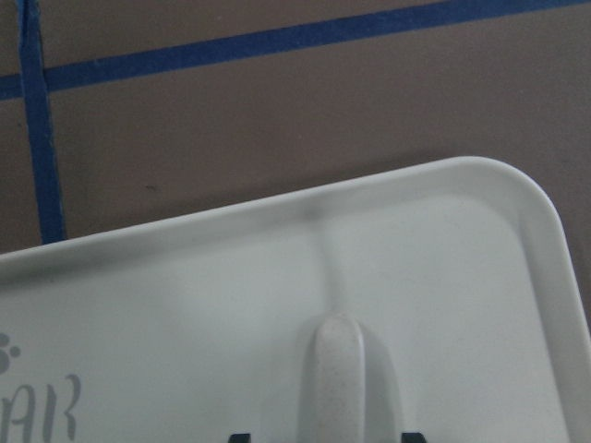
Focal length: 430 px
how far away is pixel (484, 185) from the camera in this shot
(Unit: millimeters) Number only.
162
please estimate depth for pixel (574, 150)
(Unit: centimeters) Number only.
16.9
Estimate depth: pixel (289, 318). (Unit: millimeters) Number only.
163
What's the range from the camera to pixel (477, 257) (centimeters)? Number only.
16.4
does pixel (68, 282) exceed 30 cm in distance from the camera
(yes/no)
No.
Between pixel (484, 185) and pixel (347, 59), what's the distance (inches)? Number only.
2.9
